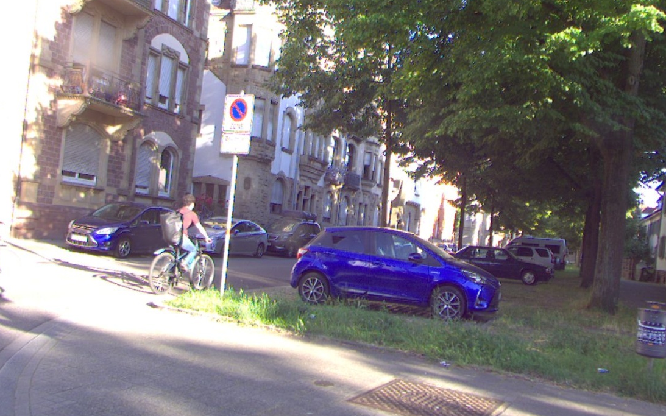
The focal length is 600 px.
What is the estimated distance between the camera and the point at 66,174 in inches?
824

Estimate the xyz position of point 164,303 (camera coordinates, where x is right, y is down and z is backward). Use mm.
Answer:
(-2633, 1443, -9463)

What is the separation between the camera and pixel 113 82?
2037 centimetres

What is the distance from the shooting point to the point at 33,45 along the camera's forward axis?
745 inches

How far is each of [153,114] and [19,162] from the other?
6.35 meters

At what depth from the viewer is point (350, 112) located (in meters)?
19.0

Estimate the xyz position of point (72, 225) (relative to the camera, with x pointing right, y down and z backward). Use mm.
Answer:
(-7489, 486, -17658)

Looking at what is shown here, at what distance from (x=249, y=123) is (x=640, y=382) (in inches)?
267

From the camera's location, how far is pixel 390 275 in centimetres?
1054

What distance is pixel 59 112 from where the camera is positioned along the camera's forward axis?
19631 mm

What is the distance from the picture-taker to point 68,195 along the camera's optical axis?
2035 centimetres

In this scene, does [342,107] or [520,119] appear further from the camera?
[342,107]

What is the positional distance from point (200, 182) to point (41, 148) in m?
14.0

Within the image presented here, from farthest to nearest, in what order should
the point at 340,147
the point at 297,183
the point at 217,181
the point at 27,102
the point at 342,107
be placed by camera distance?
1. the point at 340,147
2. the point at 297,183
3. the point at 217,181
4. the point at 27,102
5. the point at 342,107

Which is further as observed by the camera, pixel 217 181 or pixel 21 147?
pixel 217 181

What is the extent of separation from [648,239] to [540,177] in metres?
48.1

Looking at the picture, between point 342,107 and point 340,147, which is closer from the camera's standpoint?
point 342,107

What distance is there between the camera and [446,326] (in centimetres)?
795

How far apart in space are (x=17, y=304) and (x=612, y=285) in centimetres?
1073

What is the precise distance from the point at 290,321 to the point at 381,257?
290cm

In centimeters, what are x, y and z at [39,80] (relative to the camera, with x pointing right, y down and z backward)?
(-894, -374, -1898)

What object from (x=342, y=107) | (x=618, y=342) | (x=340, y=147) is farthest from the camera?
(x=340, y=147)

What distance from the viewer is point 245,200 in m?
31.7
